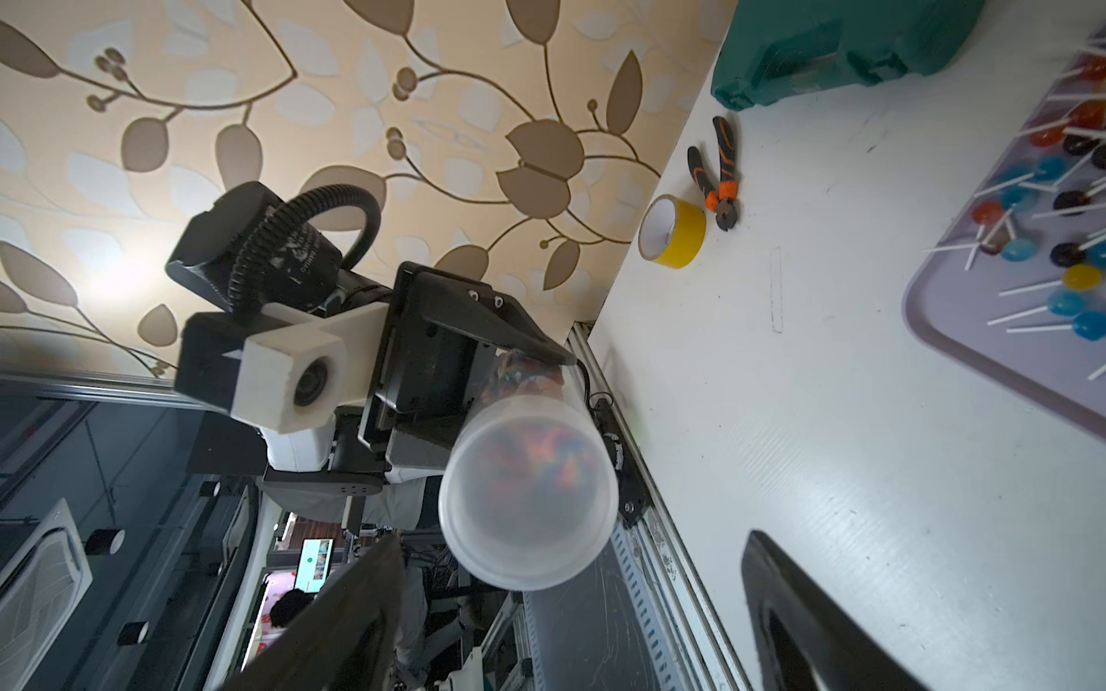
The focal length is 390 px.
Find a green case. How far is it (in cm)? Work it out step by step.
Location: (796, 46)
Opposite edges: (719, 55), (953, 55)
Size in the image = 953 − 719 = 234 px
Physical size ≈ 22.5 cm
Depth = focal length × physical size / size in the image = 390 × 22.5 / 234 = 37.5 cm
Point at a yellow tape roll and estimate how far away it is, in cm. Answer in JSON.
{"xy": [674, 224], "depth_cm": 56.1}
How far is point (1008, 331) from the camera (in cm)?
24.9
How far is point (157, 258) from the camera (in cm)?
60.9
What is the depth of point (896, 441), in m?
0.298
